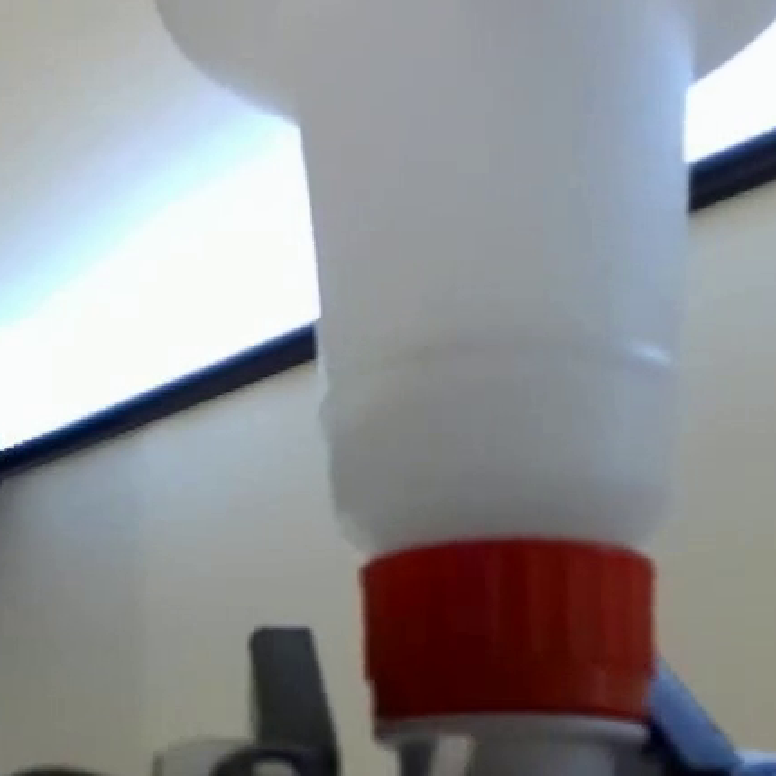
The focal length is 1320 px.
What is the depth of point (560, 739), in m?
0.14
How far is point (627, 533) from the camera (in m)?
0.15
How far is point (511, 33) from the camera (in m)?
0.15
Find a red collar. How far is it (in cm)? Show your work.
Location: (508, 634)
Endpoints: (365, 638), (652, 628)
Span in pixels = √((652 - 365)² + (638 - 628)²) = 287 px
Actual span ≈ 3.2 cm
Distance from the camera = focal length · actual span / span in pixels = 1320 · 3.2 / 287 = 14.7 cm
